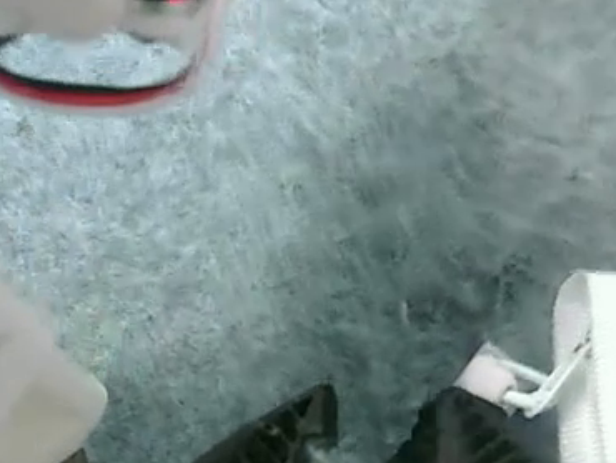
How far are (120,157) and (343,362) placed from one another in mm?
94

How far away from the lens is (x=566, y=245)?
21.9cm

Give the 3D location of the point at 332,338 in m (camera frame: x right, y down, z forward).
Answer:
(0.007, 0.030, 0.210)

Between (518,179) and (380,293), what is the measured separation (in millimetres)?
58

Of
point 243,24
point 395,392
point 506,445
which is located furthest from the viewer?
point 243,24

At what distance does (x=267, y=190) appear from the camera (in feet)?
0.759

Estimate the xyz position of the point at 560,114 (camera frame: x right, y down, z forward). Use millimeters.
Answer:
(82, -38, 238)

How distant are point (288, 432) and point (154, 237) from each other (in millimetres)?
121

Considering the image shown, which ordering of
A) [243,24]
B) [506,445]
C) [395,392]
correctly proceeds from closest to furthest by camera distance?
[506,445] < [395,392] < [243,24]

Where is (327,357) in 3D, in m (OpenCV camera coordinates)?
(0.005, 0.035, 0.208)

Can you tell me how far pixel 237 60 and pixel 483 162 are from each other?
8.7 cm

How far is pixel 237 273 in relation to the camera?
0.220m

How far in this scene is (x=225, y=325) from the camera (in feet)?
0.699

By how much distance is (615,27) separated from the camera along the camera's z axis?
0.825 feet

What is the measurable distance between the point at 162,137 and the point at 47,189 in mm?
37

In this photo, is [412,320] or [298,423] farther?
[412,320]

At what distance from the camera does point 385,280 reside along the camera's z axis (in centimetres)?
21.7

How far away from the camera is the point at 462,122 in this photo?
0.782 ft

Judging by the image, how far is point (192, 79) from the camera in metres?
0.251

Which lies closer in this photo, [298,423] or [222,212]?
[298,423]

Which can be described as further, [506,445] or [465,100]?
[465,100]

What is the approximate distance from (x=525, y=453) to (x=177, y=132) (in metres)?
0.167

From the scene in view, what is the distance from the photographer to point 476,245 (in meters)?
0.220
